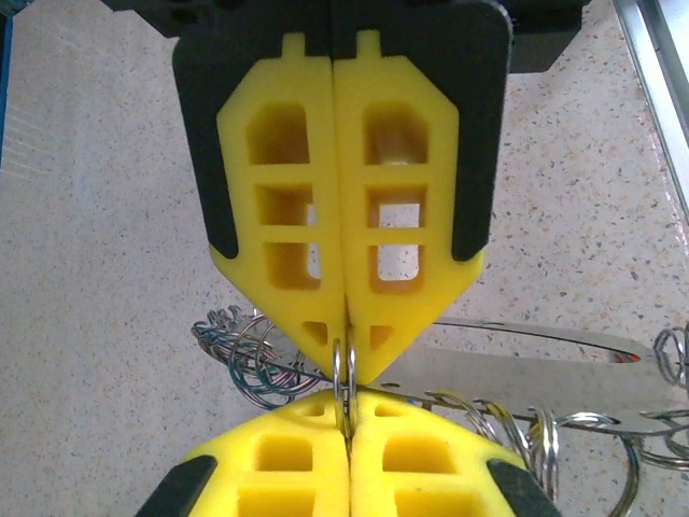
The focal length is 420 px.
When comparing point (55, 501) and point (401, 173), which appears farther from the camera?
point (55, 501)

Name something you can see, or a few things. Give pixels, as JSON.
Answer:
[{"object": "keyring", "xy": [346, 391]}]

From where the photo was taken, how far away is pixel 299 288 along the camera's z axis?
0.081m

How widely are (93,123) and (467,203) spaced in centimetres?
54.6

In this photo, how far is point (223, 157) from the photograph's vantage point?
0.072m

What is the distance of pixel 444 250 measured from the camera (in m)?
0.073

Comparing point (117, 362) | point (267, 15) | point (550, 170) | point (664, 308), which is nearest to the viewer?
point (267, 15)

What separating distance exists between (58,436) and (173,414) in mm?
161

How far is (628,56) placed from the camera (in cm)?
25.3

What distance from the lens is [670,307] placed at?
22.4 cm

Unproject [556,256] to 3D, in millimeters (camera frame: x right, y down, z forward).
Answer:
(128, -1, 252)

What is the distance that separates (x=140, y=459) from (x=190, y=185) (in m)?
0.252

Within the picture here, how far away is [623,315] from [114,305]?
0.429 metres

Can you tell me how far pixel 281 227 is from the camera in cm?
7.5

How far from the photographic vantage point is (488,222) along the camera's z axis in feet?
0.229

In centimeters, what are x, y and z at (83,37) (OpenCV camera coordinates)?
(-33.4, -28.2, 53.0)

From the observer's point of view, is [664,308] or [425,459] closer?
[425,459]

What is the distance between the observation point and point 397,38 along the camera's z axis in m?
0.061
